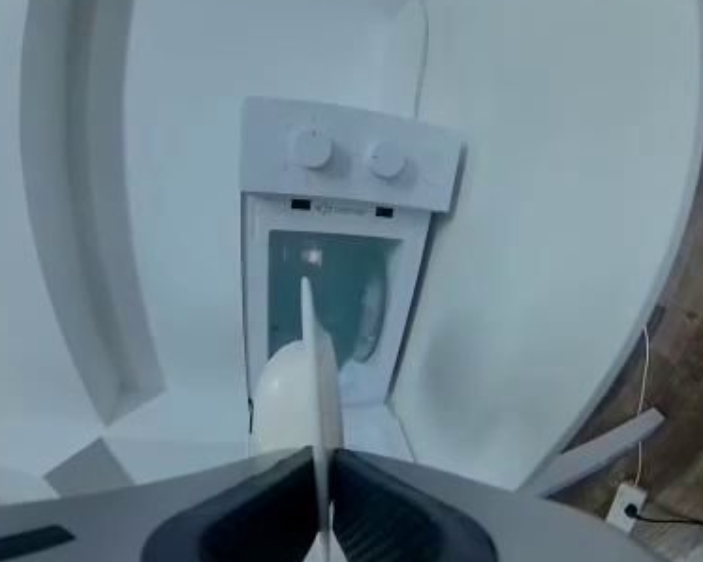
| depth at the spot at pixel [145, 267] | 0.59 m |
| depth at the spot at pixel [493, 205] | 0.29 m |
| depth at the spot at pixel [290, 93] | 0.54 m |
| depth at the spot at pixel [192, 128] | 0.52 m |
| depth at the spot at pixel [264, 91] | 0.52 m |
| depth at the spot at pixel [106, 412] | 0.58 m |
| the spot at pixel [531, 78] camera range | 0.22 m |
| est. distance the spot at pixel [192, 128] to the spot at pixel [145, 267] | 0.34 m |
